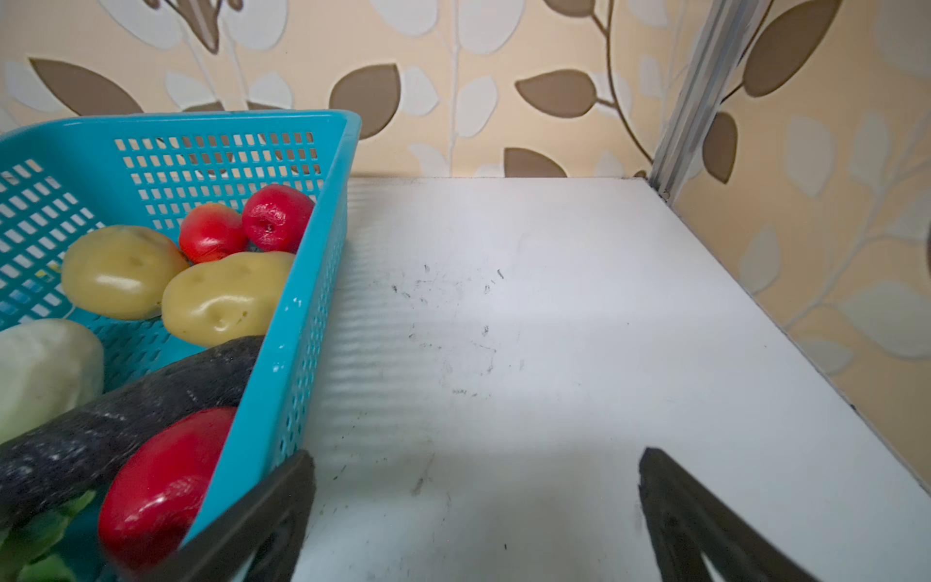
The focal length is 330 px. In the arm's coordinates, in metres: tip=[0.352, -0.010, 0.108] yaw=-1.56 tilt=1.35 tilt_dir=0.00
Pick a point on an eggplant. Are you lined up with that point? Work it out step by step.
Eggplant: at (127, 413)
Where the gripper would land, going straight down: (465, 563)
Offset right in the image ~ -0.153 m
Offset up in the image ~ 0.038 m
Image right, in the arm's axes = (cos(yaw), sin(yaw)) = (cos(-1.56), sin(-1.56)) = (0.011, -1.000)
Image up, in the arm's axes = (-sin(yaw), cos(yaw)) = (1.000, 0.011)
Move = offset right * image right + offset up * image up = -0.153 * (0.011, -1.000) + 0.038 * (1.000, 0.011) = (0.036, 0.153) m
Target = tip + move = (0.352, -0.010) + (0.036, 0.153) = (0.388, 0.143) m
Length of the move = sqrt(0.036**2 + 0.153**2) = 0.157 m
Lined up (within 0.02 m)? 0.157 >= 0.02, so no
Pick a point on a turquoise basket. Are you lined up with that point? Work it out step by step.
Turquoise basket: at (202, 120)
Where the gripper would land, going straight down: (465, 563)
Offset right in the image ~ -0.242 m
Offset up in the image ~ 0.272 m
Image right, in the arm's axes = (cos(yaw), sin(yaw)) = (cos(-1.56), sin(-1.56)) = (0.011, -1.000)
Image up, in the arm's axes = (-sin(yaw), cos(yaw)) = (1.000, 0.011)
Move = offset right * image right + offset up * image up = -0.242 * (0.011, -1.000) + 0.272 * (1.000, 0.011) = (0.269, 0.245) m
Target = tip + move = (0.352, -0.010) + (0.269, 0.245) = (0.621, 0.235) m
Length of the move = sqrt(0.269**2 + 0.245**2) = 0.364 m
Lined up (within 0.02 m)? 0.364 >= 0.02, so no
